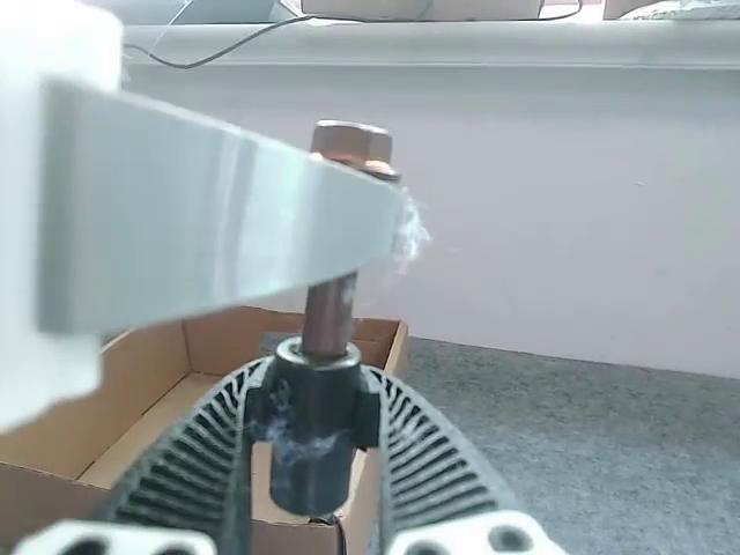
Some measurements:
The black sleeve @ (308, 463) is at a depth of 0.11 metres.
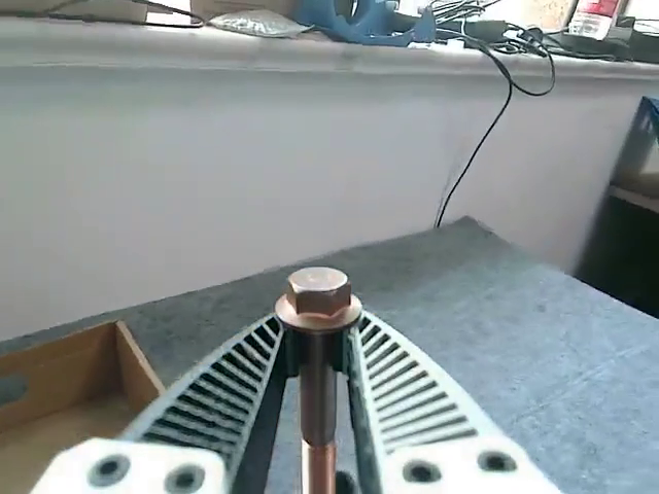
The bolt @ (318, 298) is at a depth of 0.12 metres.
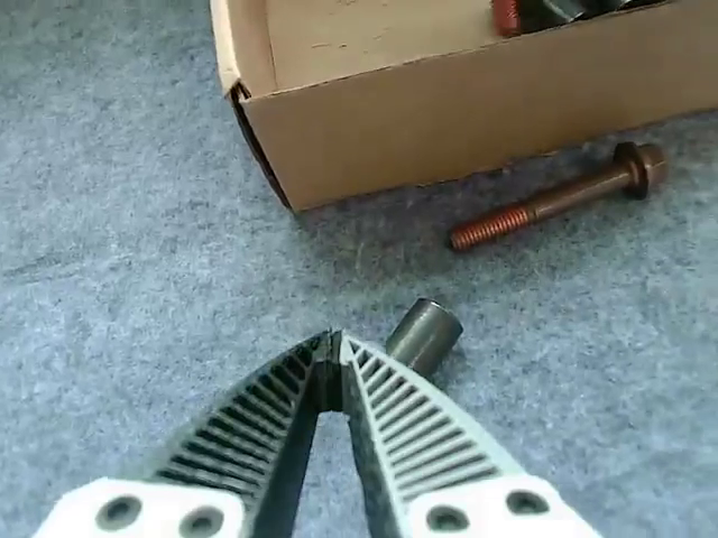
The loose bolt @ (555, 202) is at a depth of 0.17 metres.
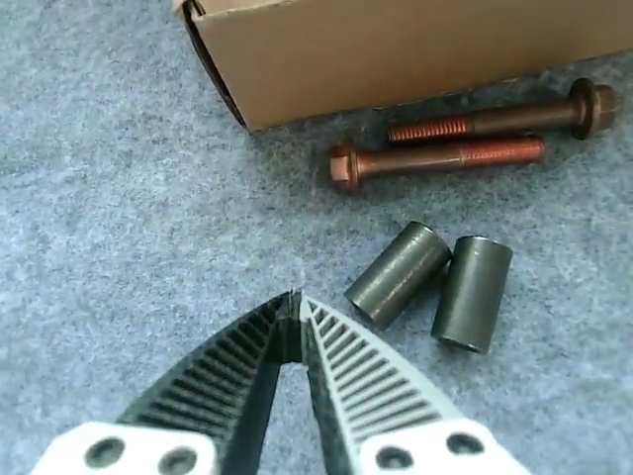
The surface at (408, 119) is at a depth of 0.17 metres.
